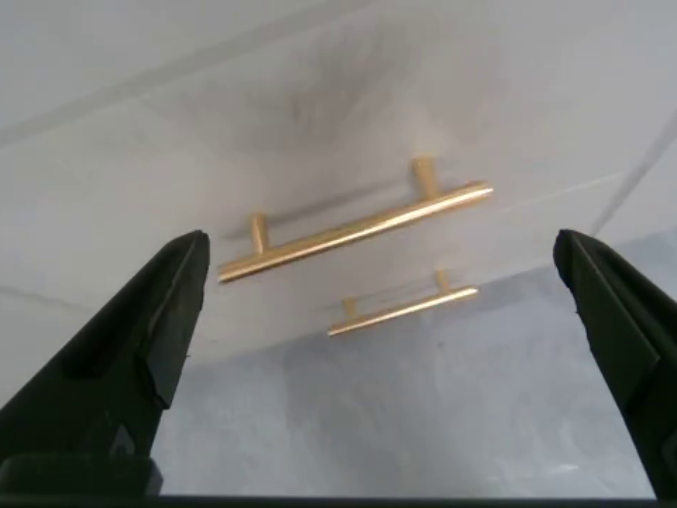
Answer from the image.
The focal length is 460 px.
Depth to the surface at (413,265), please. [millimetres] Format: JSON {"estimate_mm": 432}
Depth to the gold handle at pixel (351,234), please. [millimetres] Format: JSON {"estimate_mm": 270}
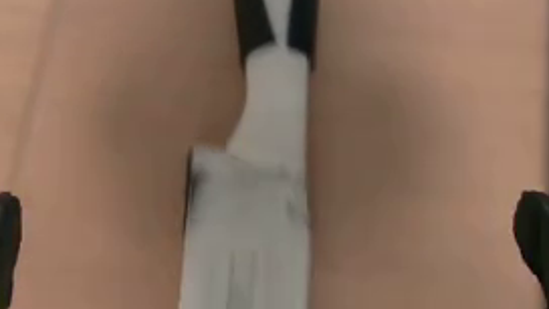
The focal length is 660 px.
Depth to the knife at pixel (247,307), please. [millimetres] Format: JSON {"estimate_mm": 223}
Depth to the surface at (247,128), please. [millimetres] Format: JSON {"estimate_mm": 248}
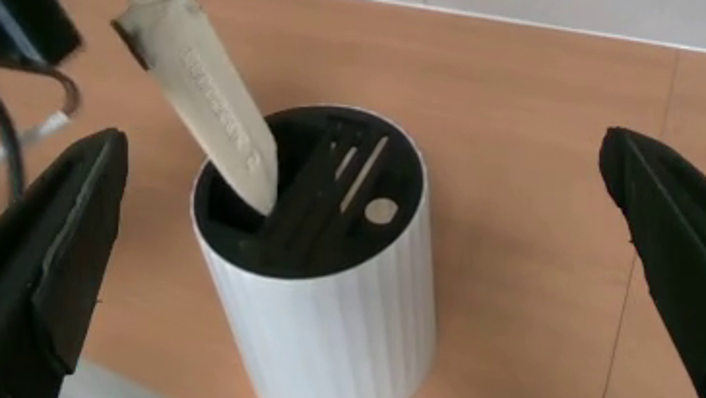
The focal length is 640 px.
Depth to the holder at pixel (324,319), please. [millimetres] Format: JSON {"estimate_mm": 372}
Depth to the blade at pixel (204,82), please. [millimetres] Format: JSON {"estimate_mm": 341}
